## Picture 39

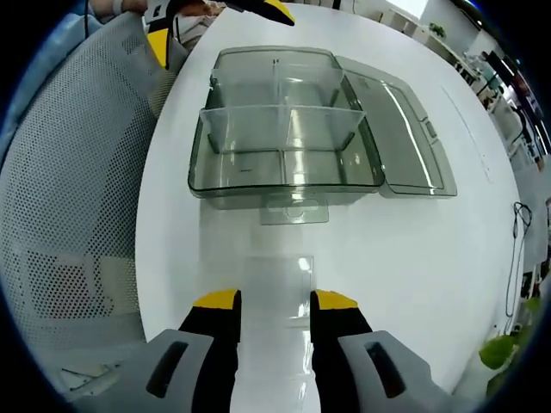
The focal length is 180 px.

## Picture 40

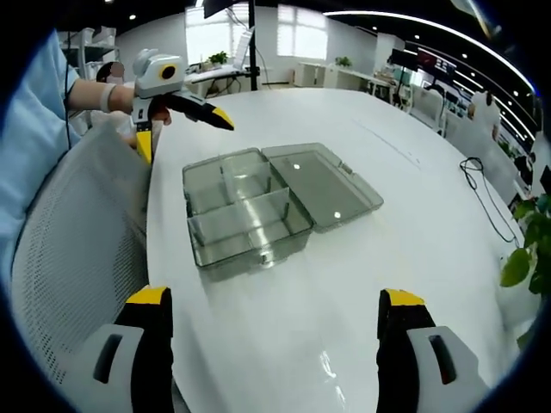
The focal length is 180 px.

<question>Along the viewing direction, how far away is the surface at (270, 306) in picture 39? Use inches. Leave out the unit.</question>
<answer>4.7</answer>
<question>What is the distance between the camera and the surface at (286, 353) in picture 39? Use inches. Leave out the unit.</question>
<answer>4.3</answer>
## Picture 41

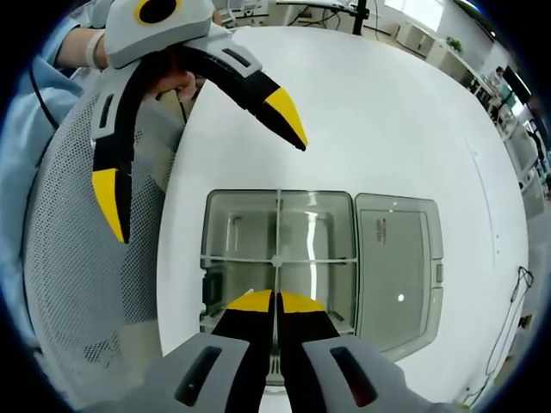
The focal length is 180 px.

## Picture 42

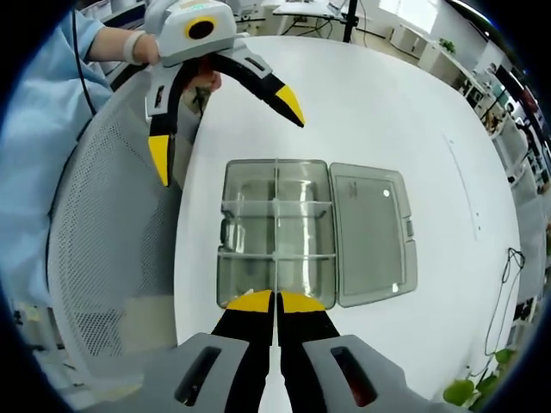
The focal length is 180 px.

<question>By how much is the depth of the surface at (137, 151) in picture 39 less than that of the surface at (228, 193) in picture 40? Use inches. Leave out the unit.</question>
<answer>3.4</answer>
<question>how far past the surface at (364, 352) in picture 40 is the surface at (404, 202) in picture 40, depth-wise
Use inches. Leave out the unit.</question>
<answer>5.4</answer>
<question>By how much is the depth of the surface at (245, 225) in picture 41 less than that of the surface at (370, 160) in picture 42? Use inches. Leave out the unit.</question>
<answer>3.0</answer>
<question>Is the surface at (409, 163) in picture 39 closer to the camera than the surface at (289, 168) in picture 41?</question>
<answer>yes</answer>
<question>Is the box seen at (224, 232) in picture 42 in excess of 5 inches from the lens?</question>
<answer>yes</answer>
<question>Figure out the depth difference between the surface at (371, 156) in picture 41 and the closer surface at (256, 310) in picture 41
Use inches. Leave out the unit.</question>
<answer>4.7</answer>
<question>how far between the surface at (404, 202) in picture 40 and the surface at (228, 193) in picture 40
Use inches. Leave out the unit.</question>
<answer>11.6</answer>
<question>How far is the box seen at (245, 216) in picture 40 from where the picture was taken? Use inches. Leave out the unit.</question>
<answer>7.9</answer>
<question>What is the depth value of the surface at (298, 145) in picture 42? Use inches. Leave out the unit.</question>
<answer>10.3</answer>
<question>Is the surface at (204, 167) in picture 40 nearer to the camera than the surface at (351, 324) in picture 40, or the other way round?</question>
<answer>surface at (351, 324) in picture 40</answer>
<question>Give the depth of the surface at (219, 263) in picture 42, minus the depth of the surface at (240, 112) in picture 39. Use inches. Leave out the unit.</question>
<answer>2.5</answer>
